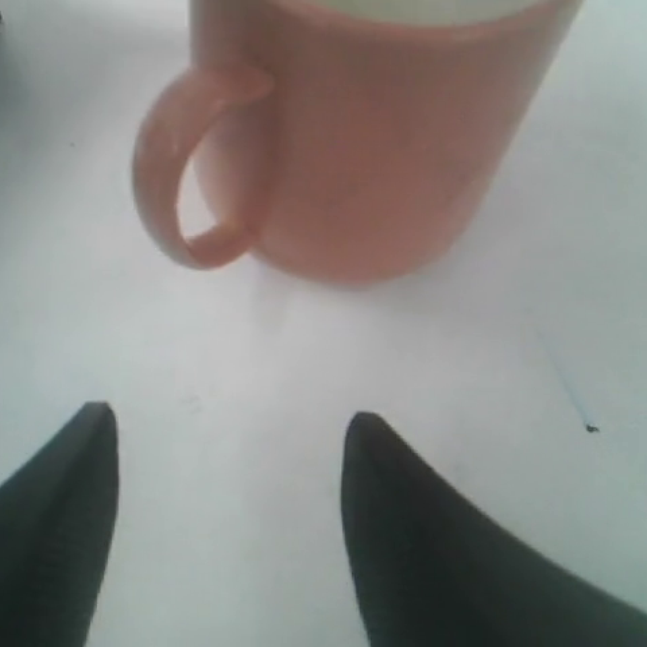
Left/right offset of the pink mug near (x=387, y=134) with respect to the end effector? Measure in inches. right by 1.2 in
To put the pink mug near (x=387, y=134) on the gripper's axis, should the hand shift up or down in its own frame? up
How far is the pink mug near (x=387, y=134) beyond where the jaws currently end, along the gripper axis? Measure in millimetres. about 38 mm
